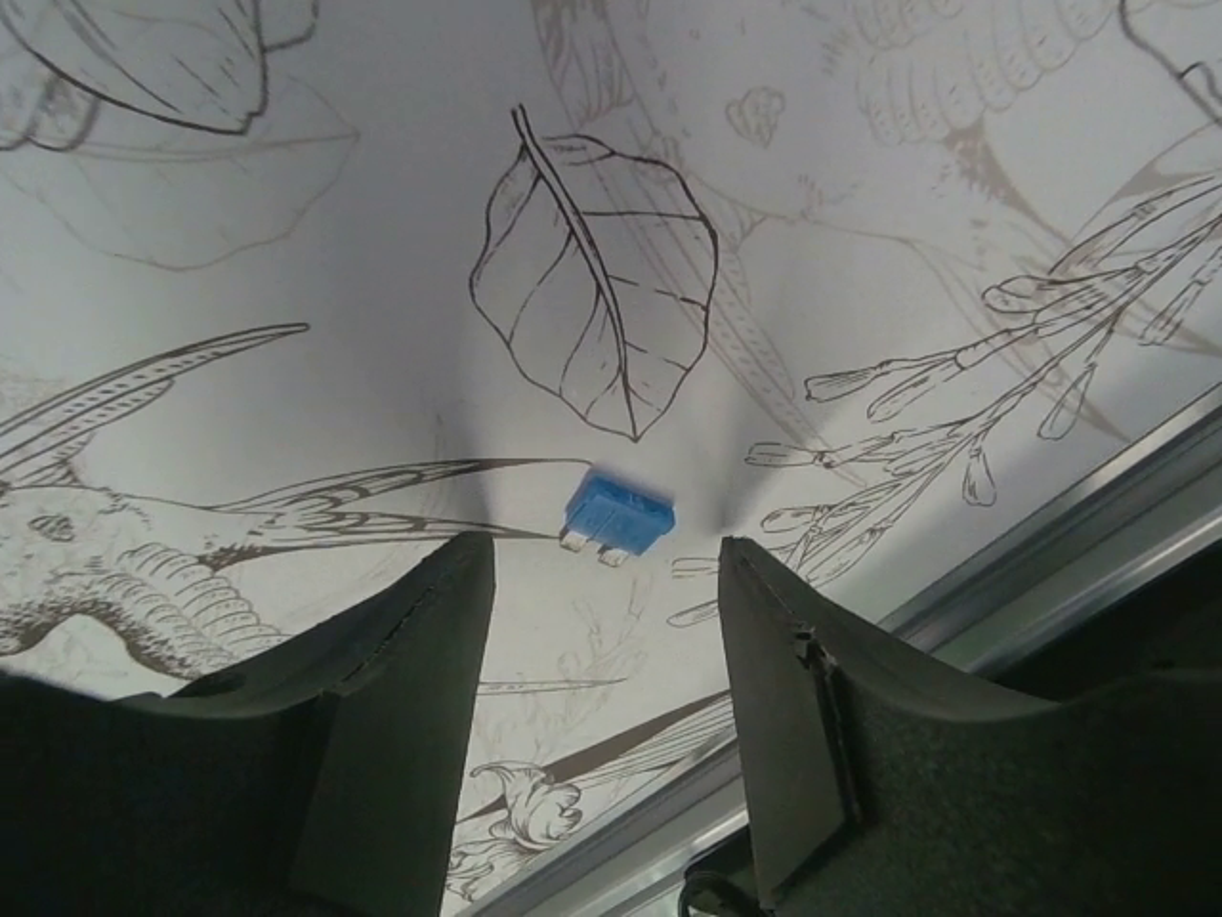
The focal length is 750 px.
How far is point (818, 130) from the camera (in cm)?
11.0
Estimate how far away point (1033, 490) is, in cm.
15.8
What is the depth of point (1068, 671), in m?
0.182
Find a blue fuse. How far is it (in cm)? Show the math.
Location: (608, 514)
Endpoints: (567, 505), (654, 540)
Apparent size = √((654 - 567)² + (540 - 505)²) = 94 px
Physical size ≈ 2.0 cm
Depth = focal length × physical size / apparent size = 750 × 2.0 / 94 = 16.0 cm
